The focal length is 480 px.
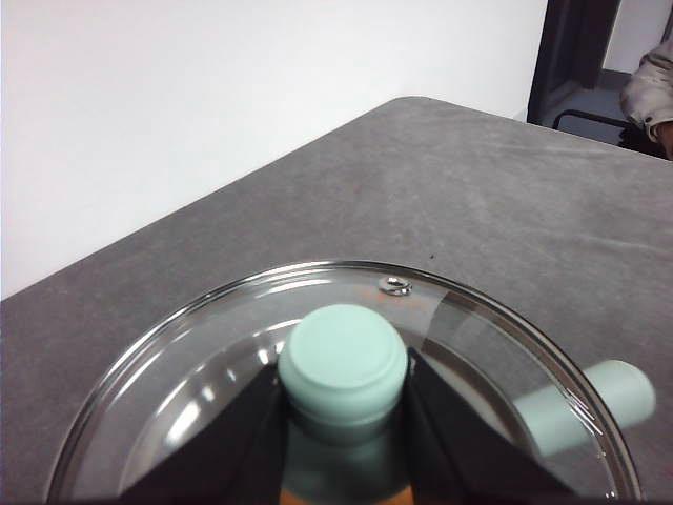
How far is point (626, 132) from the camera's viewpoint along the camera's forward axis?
4.696 feet

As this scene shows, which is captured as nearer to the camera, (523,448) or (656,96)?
(523,448)

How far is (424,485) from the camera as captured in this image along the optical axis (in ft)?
0.293

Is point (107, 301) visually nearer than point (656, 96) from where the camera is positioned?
Yes

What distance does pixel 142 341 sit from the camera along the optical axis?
168 millimetres

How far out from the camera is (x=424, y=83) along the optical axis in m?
0.900

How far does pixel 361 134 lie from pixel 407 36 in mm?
211

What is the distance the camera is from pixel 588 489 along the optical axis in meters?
0.272

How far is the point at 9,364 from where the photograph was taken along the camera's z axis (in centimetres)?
40.2

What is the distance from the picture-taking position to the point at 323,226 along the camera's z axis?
0.547 metres

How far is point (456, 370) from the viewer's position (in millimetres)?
186

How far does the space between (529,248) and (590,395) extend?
1.238 ft

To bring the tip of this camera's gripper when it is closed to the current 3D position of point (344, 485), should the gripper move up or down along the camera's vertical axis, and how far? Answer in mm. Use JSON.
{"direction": "down", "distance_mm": 24}

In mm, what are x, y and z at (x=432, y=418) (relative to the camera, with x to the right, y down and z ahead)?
(16, 30, 86)

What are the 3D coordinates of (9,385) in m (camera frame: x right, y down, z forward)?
(-0.269, 0.107, 0.385)

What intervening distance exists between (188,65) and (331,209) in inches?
8.79

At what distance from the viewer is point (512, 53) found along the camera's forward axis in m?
1.151

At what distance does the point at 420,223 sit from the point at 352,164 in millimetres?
162

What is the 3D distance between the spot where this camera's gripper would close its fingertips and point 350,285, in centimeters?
7.8

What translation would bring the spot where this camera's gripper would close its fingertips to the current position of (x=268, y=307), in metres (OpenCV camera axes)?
(-0.031, -0.008, 0.067)

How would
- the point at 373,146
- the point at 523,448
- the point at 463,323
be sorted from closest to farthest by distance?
the point at 523,448, the point at 463,323, the point at 373,146

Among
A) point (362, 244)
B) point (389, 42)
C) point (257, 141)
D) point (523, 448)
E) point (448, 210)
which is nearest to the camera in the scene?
point (523, 448)

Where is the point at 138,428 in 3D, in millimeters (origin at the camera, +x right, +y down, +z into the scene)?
(-65, 56, 153)

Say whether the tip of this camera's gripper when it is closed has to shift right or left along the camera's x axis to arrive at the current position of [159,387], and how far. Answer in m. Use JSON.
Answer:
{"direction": "left", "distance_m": 0.064}

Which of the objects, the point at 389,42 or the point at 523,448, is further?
the point at 389,42

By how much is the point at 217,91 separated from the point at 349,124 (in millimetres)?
255

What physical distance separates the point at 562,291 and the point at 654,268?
0.106m
